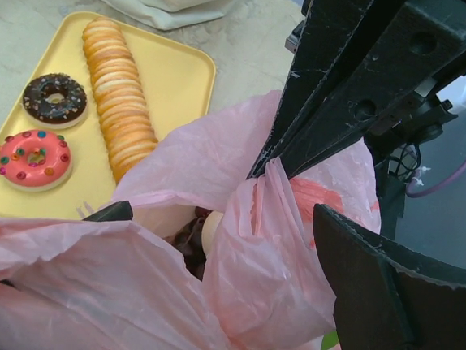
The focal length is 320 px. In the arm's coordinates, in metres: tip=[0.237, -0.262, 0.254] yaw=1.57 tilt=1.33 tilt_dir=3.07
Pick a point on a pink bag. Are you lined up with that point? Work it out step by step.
Pink bag: at (53, 264)
Where the gripper would land if it went straight down: (163, 274)
Offset right in the image ≈ -0.057 m
Offset up in the image ≈ -0.034 m (measured parallel to the ground, though from here the point appears above the landing spot)
Image right, in the arm's axes = (cos(yaw), sin(yaw)) = (cos(1.57), sin(1.57)) = (0.001, 1.000)
Image up, in the arm's axes = (-sin(yaw), cos(yaw)) = (-1.000, 0.001)
Move = offset right · image right + offset up · image up = -0.057 · (0.001, 1.000) + (-0.034) · (-1.000, 0.001) = (0.034, -0.057) m
New position = tip + move = (0.237, -0.262) + (0.034, -0.057) = (0.271, -0.319) m
Distance to move = √(0.034² + (-0.057)²) = 0.066 m
Lined up (within 0.02 m)? 0.066 ≥ 0.02, so no
